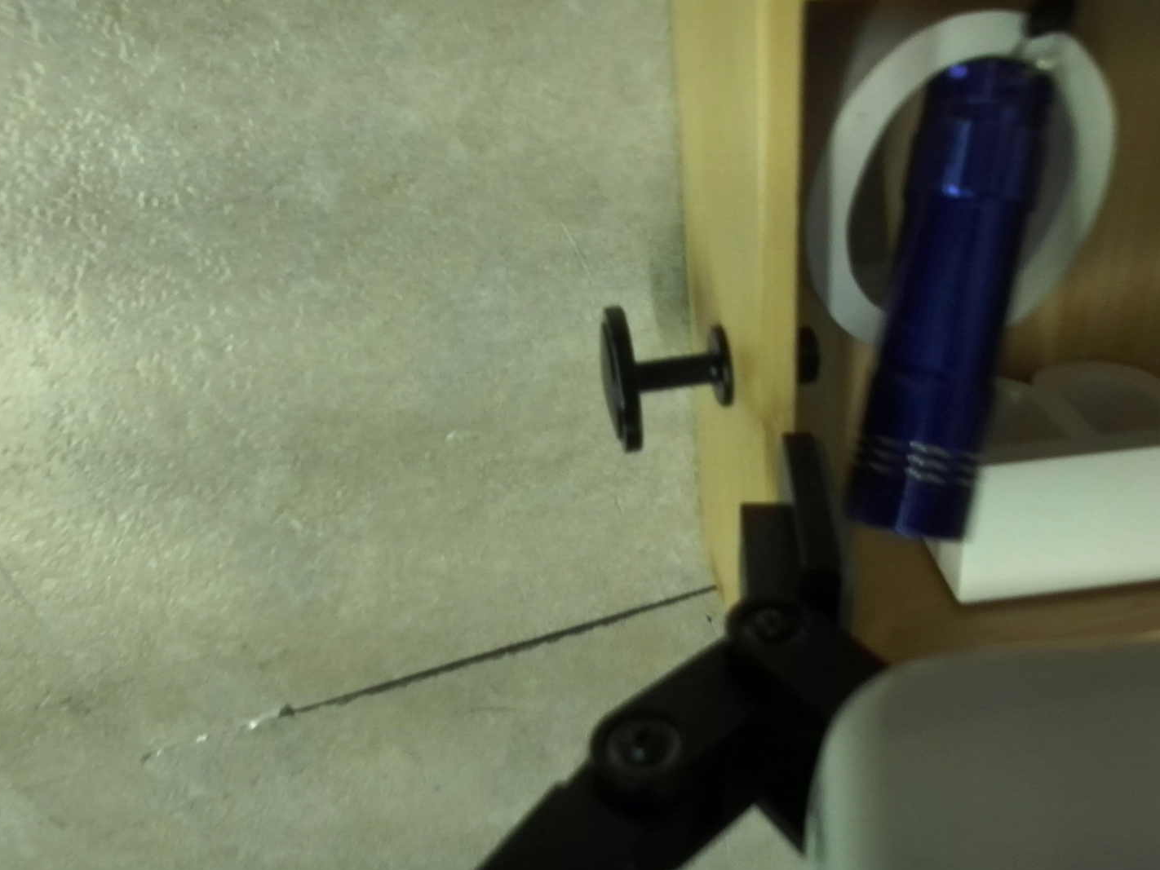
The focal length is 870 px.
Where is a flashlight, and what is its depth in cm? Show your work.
Pixel: (958, 294)
Opposite edges: (905, 535), (996, 57)
Size in the image = sqrt((996 - 905)**2 + (535 - 57)**2) = 487 px
Actual size ~ 8.6 cm
Depth = focal length * actual size / size in the image = 870 * 8.6 / 487 = 15.4 cm
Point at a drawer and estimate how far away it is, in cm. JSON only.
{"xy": [743, 179], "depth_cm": 14.2}
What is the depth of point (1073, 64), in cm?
15.5
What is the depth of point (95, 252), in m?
0.18
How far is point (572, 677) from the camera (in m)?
0.27
